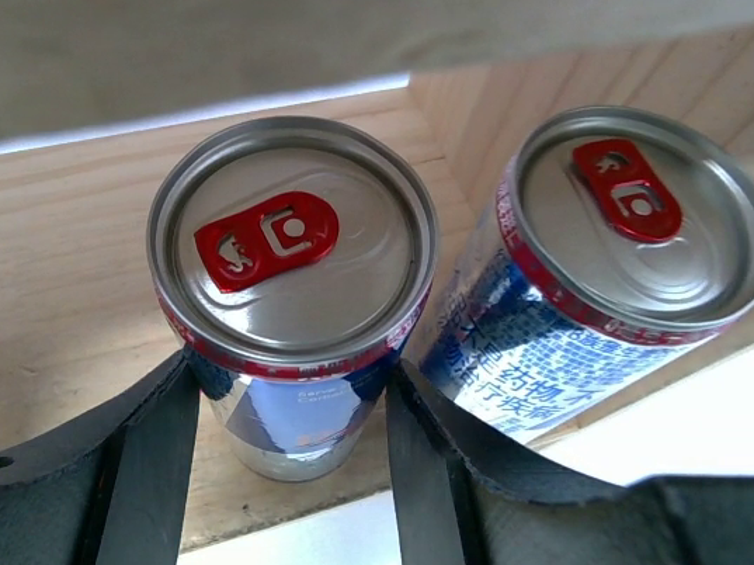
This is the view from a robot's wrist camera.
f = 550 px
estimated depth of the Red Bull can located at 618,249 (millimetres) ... 100
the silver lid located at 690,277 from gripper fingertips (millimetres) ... 92
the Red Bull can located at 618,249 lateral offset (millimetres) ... 61 to the right
